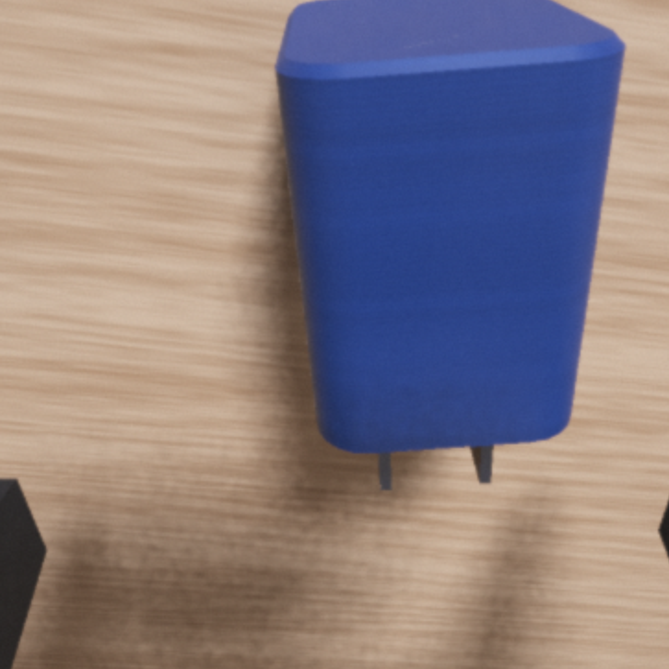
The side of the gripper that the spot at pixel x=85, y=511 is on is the left.
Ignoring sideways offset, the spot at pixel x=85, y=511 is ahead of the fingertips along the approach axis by 27 mm.
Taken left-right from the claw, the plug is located 7 mm to the right.
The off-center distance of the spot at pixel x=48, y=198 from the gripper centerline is 41 mm to the left.
